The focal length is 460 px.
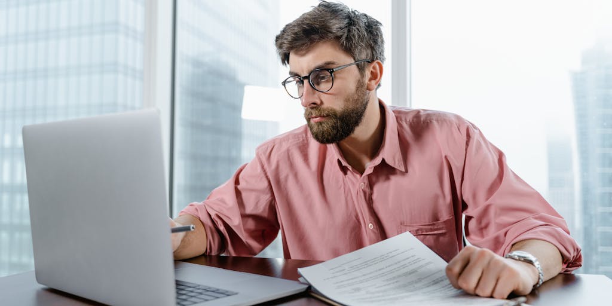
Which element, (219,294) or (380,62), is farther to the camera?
(380,62)

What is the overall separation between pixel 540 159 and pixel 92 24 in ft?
7.79

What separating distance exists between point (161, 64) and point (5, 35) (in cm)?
82

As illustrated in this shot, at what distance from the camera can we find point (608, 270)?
5.71ft

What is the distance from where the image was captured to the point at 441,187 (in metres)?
1.24

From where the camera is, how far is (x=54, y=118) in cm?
256

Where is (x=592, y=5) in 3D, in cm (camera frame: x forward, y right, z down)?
(176, 109, -56)

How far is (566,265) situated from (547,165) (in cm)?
105

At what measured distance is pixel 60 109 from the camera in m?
2.56

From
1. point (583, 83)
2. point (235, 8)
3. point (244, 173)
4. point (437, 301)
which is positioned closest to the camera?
point (437, 301)

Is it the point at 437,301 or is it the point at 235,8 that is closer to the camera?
the point at 437,301

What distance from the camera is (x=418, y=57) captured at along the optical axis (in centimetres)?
205

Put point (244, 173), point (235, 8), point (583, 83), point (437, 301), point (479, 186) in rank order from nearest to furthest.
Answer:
point (437, 301) → point (479, 186) → point (244, 173) → point (583, 83) → point (235, 8)

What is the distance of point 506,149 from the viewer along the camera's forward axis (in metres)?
1.86

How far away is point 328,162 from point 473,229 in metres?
0.43

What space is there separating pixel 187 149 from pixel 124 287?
2.12 metres

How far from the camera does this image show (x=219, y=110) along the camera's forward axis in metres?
2.57

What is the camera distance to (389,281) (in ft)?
2.24

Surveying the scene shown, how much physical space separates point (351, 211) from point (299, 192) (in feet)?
0.53

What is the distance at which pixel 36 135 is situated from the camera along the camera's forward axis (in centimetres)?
71

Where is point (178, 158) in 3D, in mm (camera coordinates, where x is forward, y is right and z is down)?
(2631, -722, 29)

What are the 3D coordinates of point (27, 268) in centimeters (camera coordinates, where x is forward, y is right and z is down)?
(247, -148, 61)

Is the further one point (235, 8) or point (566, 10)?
point (235, 8)
